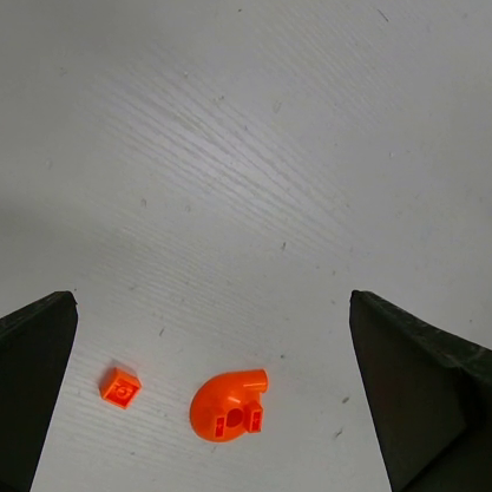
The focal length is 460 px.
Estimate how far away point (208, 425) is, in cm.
27.4
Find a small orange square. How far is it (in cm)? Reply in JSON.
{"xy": [119, 387], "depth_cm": 24.7}
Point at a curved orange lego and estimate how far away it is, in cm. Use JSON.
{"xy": [227, 404], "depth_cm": 27.3}
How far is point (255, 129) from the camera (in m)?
0.253
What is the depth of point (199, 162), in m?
0.244
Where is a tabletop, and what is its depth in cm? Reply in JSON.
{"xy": [237, 138], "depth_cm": 25.0}
